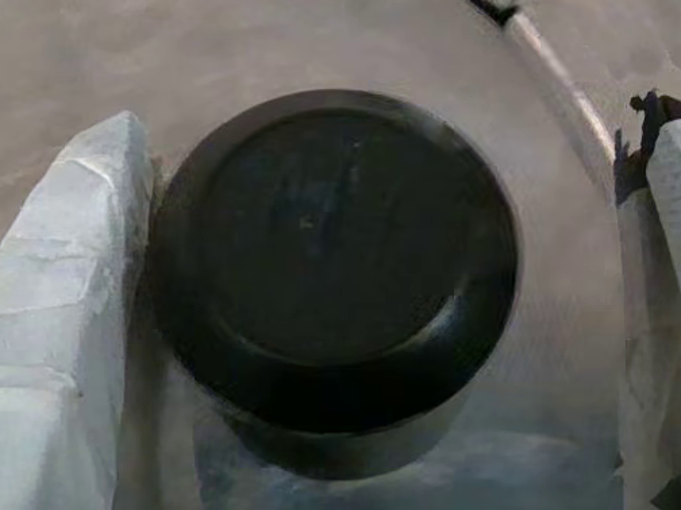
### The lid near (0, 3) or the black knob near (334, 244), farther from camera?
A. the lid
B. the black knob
A

